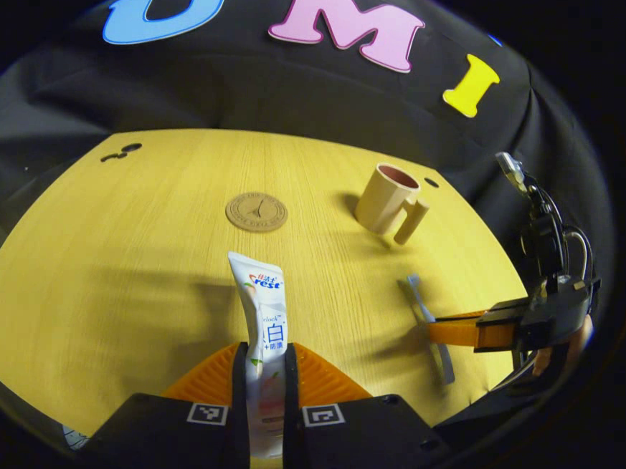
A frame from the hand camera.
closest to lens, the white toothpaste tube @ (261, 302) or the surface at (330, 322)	The white toothpaste tube @ (261, 302).
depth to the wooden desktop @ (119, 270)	7.4 inches.
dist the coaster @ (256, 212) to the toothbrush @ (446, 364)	13.8 inches.
